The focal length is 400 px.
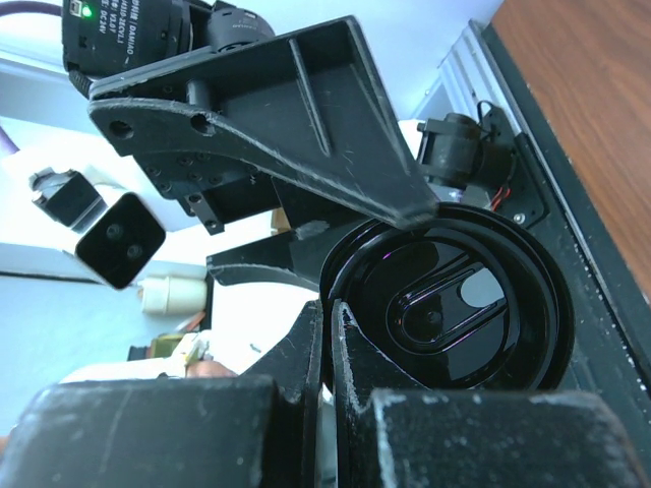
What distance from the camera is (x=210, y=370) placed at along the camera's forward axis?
862 mm

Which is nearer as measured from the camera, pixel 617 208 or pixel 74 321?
pixel 617 208

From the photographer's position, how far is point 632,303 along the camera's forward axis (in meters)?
0.392

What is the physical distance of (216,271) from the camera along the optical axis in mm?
223

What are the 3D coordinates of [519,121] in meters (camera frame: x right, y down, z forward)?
(0.258, -0.179, 0.552)

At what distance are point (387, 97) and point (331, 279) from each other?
67 mm

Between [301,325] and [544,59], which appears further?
[544,59]

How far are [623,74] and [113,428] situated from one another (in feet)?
1.816

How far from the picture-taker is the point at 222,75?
144mm

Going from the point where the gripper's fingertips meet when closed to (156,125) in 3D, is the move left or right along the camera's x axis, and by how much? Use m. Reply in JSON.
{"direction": "left", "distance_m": 0.062}

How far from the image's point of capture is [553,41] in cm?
51.6

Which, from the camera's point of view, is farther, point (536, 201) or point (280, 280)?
point (536, 201)

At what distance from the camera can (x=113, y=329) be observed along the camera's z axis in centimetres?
218.8

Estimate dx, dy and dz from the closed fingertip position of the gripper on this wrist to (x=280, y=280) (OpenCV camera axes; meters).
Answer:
(-0.028, -0.001, 0.072)

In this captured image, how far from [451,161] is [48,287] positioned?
2.380 m

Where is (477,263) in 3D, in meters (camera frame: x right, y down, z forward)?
(0.056, 0.005, 0.156)

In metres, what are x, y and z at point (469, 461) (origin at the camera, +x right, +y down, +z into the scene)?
(0.010, 0.016, 0.030)

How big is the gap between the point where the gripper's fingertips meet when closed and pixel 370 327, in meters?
0.022

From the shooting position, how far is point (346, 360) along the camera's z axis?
0.085 meters

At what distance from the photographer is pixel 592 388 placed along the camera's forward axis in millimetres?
414

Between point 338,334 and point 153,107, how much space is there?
10.0 cm

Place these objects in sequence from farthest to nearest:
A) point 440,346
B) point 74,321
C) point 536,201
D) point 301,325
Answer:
point 74,321
point 536,201
point 440,346
point 301,325

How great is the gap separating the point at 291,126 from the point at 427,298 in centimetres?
8.3

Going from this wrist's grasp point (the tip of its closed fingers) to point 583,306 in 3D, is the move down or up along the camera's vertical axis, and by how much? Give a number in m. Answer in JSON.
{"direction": "down", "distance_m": 0.044}

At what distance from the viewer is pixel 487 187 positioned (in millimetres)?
548

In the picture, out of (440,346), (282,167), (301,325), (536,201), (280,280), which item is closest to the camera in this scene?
(301,325)

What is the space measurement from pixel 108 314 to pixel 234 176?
239.5cm
